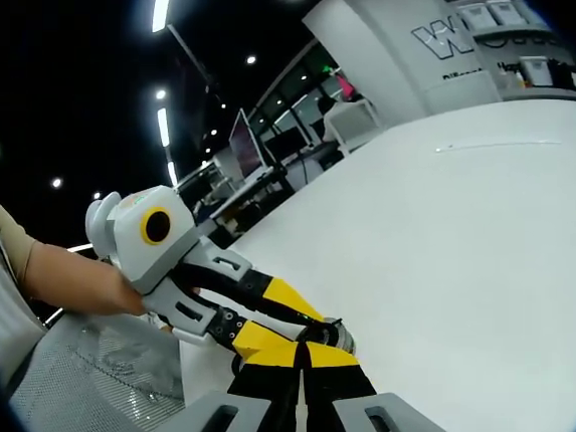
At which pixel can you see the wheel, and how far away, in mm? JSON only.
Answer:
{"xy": [339, 337], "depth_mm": 119}

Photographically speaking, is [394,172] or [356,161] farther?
[356,161]

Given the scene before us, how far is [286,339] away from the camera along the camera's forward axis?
12.0cm

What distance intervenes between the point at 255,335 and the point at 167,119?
314.8 cm

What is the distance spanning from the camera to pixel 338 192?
0.460 meters

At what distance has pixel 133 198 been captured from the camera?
0.448 ft

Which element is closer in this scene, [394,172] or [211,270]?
[211,270]

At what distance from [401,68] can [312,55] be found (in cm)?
175.1

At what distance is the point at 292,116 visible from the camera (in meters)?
3.776

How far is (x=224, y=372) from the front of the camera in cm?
16.3

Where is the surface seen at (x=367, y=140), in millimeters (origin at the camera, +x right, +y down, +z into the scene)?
(683, -683, 1700)

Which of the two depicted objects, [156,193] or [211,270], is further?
[211,270]

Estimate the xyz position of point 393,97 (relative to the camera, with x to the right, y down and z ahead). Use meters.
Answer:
(1.084, -1.297, 1.815)

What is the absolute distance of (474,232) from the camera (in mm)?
136

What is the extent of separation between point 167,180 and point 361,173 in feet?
15.561

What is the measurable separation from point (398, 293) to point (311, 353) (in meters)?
0.097

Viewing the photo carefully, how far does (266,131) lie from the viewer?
166.77 inches

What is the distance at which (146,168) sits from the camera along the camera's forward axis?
328.2 cm
